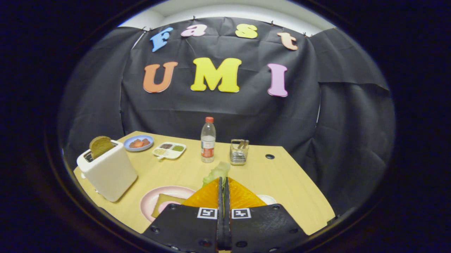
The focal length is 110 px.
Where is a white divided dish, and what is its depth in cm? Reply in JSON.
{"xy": [170, 150], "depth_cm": 54.5}
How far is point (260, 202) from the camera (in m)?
0.07
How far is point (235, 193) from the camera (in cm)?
9.6
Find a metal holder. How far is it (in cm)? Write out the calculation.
Pixel: (239, 153)
Edge pixels: (229, 152), (247, 152)
Size in the image = 247 - 229 = 18 px
Physical size ≈ 8.5 cm
Distance from the camera = focal length · physical size / size in the image = 110 · 8.5 / 18 = 51.9 cm
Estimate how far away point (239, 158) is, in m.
0.51
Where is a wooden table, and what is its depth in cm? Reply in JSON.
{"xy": [282, 183], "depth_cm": 38.0}
